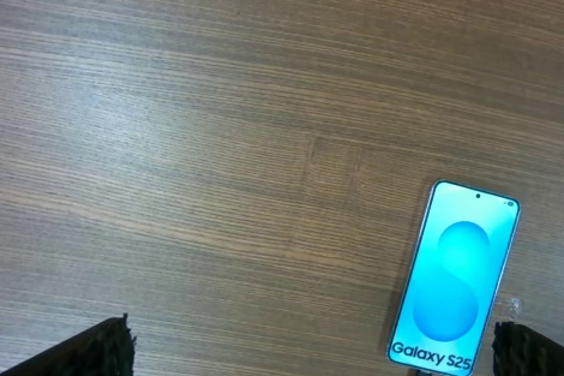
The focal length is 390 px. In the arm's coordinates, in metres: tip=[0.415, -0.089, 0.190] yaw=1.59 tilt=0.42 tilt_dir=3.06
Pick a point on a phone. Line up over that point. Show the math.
Phone: pixel (471, 215)
Going straight down, the gripper lands at: (306, 236)
Gap right in the image ≈ 0.124 m
Gap up in the image ≈ 0.018 m
Image right, in the arm's axes = (cos(yaw), sin(yaw)) = (cos(1.59), sin(1.59)) = (-0.019, 1.000)
Image up, in the arm's axes = (-sin(yaw), cos(yaw)) = (-1.000, -0.019)
Move = gap right × image right + gap up × image up = 0.124 × (-0.019, 1.000) + 0.018 × (-1.000, -0.019) = (-0.020, 0.124) m
Goal = tip + move = (0.415, -0.089) + (-0.020, 0.124) = (0.395, 0.035) m
Length of the move = √((-0.020)² + 0.124²) = 0.126 m
Lined up already (within 0.02 m)? 0.126 ≥ 0.02, so no
